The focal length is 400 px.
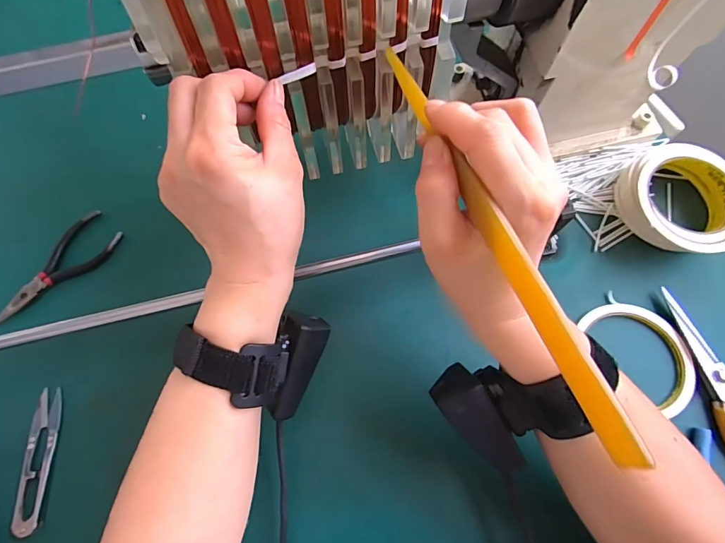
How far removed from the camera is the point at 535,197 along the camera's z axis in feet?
0.570

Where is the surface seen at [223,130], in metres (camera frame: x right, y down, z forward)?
(-0.067, -0.067, 0.189)

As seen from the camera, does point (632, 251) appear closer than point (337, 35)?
No

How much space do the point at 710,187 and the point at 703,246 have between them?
8.3 cm

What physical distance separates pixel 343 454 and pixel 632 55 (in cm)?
36.1

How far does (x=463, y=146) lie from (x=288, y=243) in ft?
0.336

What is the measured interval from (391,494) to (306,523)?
67 mm

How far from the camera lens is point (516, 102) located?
0.656 feet

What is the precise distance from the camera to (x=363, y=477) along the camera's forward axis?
0.320 metres

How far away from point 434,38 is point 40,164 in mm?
579

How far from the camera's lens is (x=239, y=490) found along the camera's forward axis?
233 mm

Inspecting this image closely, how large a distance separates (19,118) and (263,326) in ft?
1.790

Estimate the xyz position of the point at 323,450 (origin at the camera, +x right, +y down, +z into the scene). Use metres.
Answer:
(-0.032, 0.143, 0.325)

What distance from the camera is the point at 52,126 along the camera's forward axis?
539 millimetres

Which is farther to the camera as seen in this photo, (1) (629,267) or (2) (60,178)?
(2) (60,178)

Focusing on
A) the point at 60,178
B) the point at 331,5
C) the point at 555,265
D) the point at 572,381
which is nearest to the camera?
the point at 572,381

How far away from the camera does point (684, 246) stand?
335 mm

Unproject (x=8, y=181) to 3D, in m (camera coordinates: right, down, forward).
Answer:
(-0.476, -0.122, 0.522)

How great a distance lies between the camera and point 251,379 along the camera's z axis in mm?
222

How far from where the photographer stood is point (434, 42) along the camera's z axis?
9.40 inches

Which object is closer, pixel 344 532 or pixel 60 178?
pixel 344 532

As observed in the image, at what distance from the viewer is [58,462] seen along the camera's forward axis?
1.045ft

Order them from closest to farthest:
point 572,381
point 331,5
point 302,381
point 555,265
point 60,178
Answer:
point 572,381, point 331,5, point 302,381, point 555,265, point 60,178
